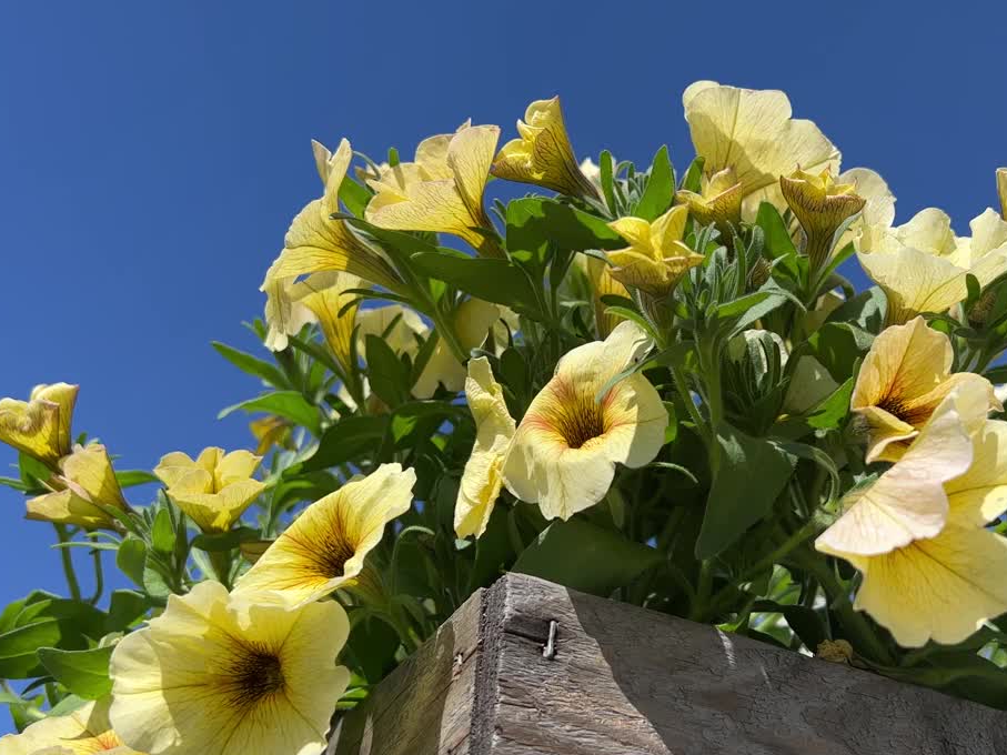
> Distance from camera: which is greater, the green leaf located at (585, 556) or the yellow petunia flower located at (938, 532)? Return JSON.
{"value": "green leaf"}
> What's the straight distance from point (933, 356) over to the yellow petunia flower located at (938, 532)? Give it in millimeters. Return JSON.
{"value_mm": 59}
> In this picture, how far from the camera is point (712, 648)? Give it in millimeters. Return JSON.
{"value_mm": 385}
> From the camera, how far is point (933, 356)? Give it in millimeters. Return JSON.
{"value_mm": 373}
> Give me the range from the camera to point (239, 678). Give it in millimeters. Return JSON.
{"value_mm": 399}
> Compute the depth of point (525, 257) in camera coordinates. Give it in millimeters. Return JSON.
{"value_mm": 443}
